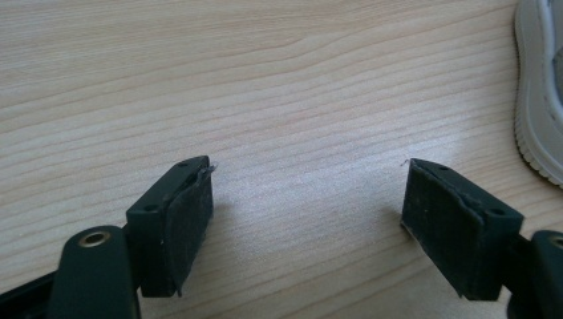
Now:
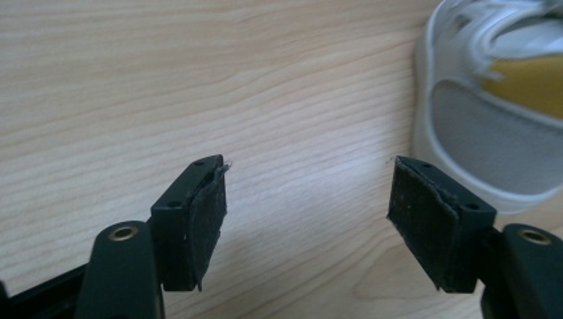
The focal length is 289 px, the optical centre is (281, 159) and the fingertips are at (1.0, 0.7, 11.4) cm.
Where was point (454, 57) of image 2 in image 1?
out of view
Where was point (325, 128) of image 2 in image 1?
[407, 99]
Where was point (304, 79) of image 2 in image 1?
[381, 45]
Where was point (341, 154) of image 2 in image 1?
[427, 130]
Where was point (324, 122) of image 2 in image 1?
[405, 93]
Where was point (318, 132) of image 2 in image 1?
[398, 103]
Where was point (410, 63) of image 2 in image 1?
[509, 30]
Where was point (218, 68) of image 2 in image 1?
[284, 31]
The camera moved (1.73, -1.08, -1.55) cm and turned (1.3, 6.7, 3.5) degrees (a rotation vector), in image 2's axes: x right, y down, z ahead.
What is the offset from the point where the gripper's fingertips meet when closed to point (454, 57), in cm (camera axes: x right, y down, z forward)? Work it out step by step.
Same point in image 1: out of view, so can't triangulate
Depth: about 12.3 cm
Right of the camera = (x - centre x) * depth / focal length = (454 - 281) * 12.3 / 289 = 7.4 cm
Down from the camera = (y - centre y) * depth / focal length = (57 - 159) * 12.3 / 289 = -4.3 cm
From the fingertips = (right, down, depth) - fingertips = (7.4, -4.3, 12.3) - (1.0, 0.7, 11.4) = (6.4, -5.0, 0.9) cm
If I closed now, would that point be between the fingertips? no
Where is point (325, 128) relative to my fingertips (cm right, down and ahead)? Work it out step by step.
Same point in image 1: (407, 99)
Lens distortion: small
Corrected for the turn = (407, 99) rotated by (-1.3, -6.7, -3.5) degrees = (365, 102)
Disparity in x = 365 - 325 = 40 px
Pixels from centre = 365 - 281 = 84 px
Depth = (focal length * move right - pixels from centre * move ahead) / disparity = (289 * 1.73 - 84 * (-1.55)) / 40 = (499.97 - (-130.2)) / 40 = 630.17 / 40 = 15.8 cm
Right of the camera = (x - centre x) * depth / focal length = (325 - 281) * 15.8 / 289 = 2.4 cm
Down from the camera = (y - centre y) * depth / focal length = (128 - 159) * 15.8 / 289 = -1.7 cm
From the fingertips = (right, down, depth) - fingertips = (2.4, -1.7, 15.8) - (1.0, 0.7, 11.4) = (1.4, -2.4, 4.4) cm
If I closed now, would that point be between the fingertips? no
